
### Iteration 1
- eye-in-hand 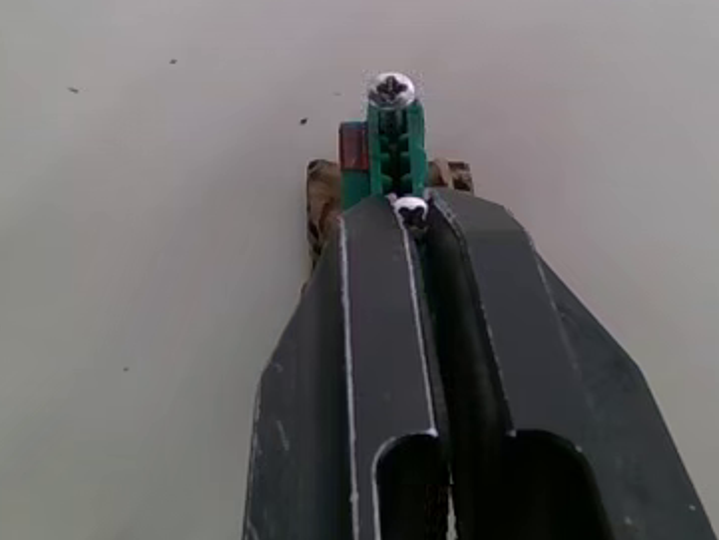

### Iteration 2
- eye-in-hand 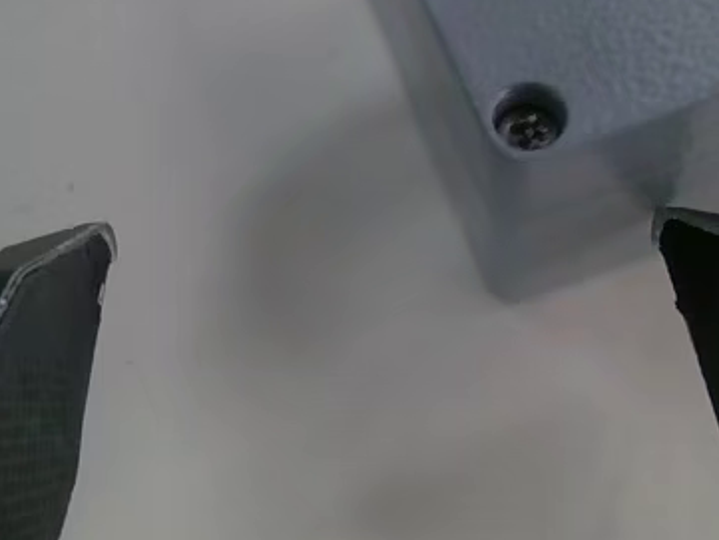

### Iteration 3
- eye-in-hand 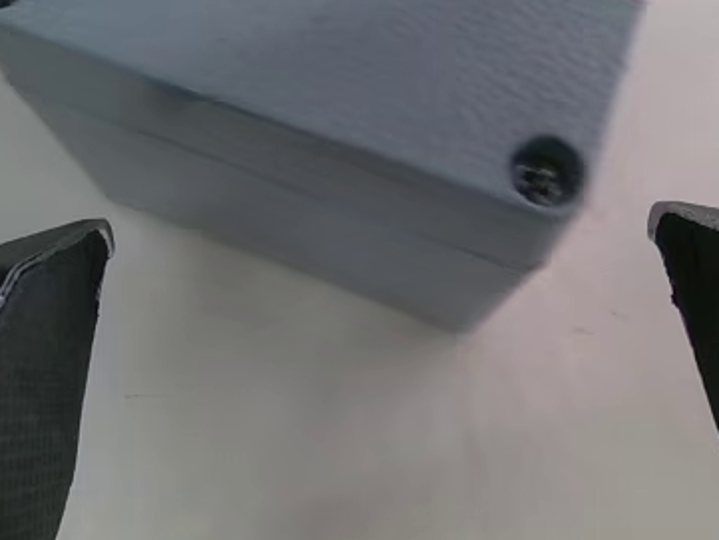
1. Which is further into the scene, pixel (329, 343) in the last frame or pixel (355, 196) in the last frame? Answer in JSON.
{"answer": "pixel (329, 343) in the last frame"}
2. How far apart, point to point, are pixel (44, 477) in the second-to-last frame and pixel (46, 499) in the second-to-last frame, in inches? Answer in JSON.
{"answer_in": 0.1}
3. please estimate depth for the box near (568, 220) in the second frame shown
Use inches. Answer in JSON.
{"answer_in": 4.0}
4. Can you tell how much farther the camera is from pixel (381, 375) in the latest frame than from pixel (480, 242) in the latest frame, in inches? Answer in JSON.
{"answer_in": 1.7}
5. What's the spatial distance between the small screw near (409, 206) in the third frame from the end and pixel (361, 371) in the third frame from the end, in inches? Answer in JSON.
{"answer_in": 1.1}
